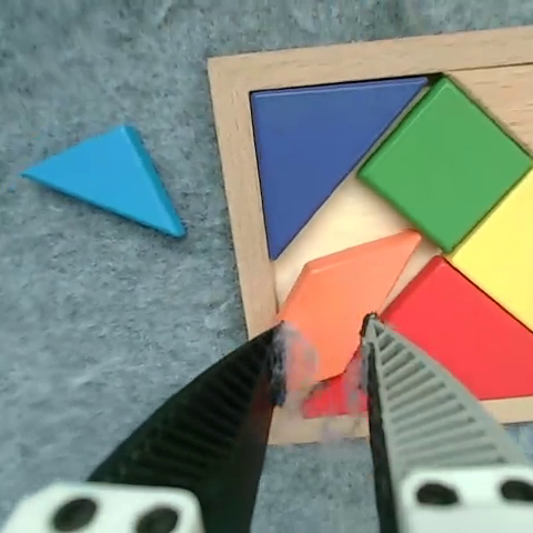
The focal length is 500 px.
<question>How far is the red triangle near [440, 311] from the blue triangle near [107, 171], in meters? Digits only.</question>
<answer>0.105</answer>
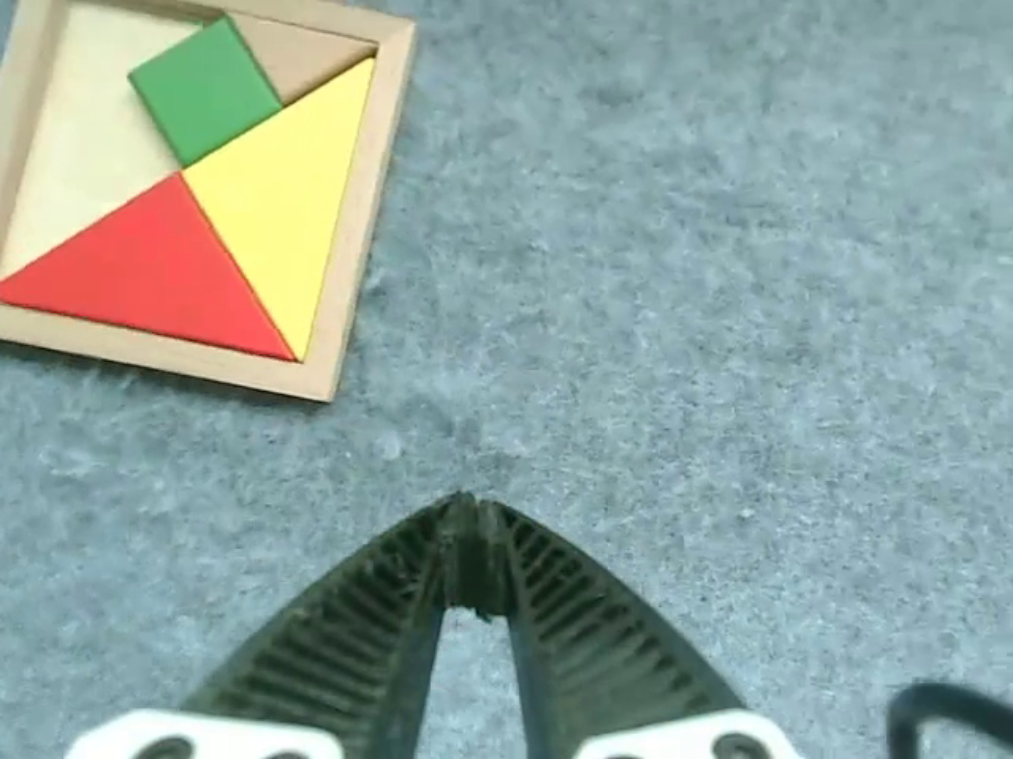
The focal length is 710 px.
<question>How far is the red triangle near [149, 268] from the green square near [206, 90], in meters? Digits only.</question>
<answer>0.057</answer>
